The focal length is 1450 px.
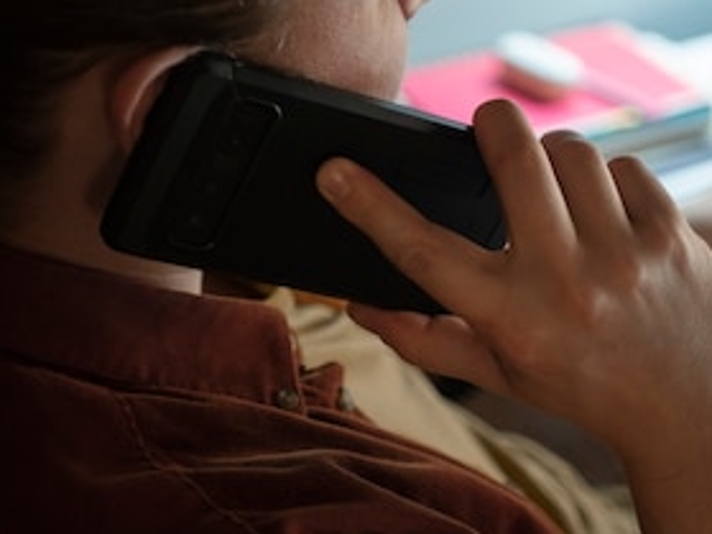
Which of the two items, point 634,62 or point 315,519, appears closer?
point 315,519

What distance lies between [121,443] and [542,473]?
45 centimetres

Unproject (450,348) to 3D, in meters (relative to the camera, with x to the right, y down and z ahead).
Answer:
(0.05, 0.04, 0.77)

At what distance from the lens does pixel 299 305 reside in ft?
3.51

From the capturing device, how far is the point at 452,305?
0.69 m

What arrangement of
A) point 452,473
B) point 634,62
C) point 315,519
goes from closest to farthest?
point 315,519 < point 452,473 < point 634,62

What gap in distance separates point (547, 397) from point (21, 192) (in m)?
0.28

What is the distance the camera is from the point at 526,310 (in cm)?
69

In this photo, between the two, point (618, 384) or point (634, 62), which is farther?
point (634, 62)

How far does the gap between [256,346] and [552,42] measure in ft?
2.64

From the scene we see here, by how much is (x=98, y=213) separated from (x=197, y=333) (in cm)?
8

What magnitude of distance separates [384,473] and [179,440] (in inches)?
4.1

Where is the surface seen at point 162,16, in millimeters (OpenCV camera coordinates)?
(-88, -113, 654)

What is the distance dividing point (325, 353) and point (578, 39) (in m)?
0.57

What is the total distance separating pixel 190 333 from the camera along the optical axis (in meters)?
0.71

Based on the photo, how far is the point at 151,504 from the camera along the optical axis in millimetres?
627

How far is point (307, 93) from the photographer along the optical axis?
27.4 inches

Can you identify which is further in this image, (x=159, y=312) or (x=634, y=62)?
(x=634, y=62)

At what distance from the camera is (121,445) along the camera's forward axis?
2.15ft

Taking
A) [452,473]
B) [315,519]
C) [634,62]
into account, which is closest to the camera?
[315,519]

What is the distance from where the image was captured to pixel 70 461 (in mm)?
647

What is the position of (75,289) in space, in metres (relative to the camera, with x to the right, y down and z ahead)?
(-0.13, 0.01, 0.69)

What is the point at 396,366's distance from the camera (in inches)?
42.3
